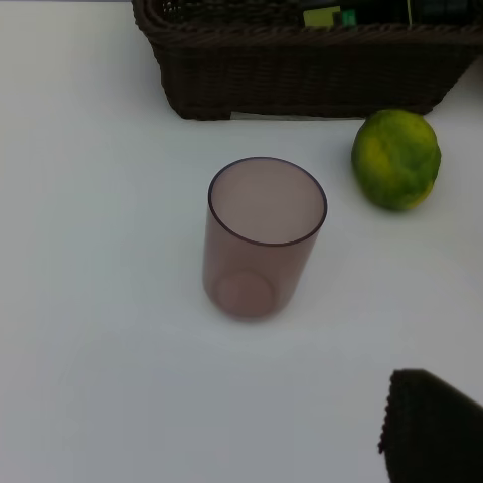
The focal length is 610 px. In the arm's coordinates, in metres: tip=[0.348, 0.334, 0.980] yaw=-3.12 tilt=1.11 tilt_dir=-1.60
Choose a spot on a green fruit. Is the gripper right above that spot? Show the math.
Green fruit: at (396, 159)
Spot straight below the gripper: below the image
Offset right in the image ≈ 0.175 m
Offset up in the image ≈ 0.266 m
Image right, in the arm's axes = (cos(yaw), sin(yaw)) = (cos(-3.12), sin(-3.12)) = (-1.000, -0.022)
Image up, in the arm's axes = (-sin(yaw), cos(yaw)) = (0.022, -1.000)
Move = offset right × image right + offset up × image up = 0.175 × (-1.000, -0.022) + 0.266 × (0.022, -1.000) = (-0.169, -0.270) m
Goal = tip + move = (0.348, 0.334) + (-0.169, -0.270) = (0.179, 0.064) m
Distance to move = √((-0.169)² + (-0.270)²) = 0.319 m
Lined up (within 0.02 m)? 0.319 ≥ 0.02, so no
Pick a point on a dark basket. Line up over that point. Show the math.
Dark basket: at (295, 82)
Spot straight below the gripper: below the image
Offset right in the image ≈ 0.117 m
Offset up in the image ≈ 0.356 m
Image right, in the arm's axes = (cos(yaw), sin(yaw)) = (cos(-3.12), sin(-3.12)) = (-1.000, -0.022)
Image up, in the arm's axes = (-sin(yaw), cos(yaw)) = (0.022, -1.000)
Move = offset right × image right + offset up × image up = 0.117 × (-1.000, -0.022) + 0.356 × (0.022, -1.000) = (-0.109, -0.359) m
Goal = tip + move = (0.348, 0.334) + (-0.109, -0.359) = (0.239, -0.025) m
Distance to move = √((-0.109)² + (-0.359)²) = 0.375 m
Lined up before moving (within 0.02 m)? 0.375 ≥ 0.02, so no
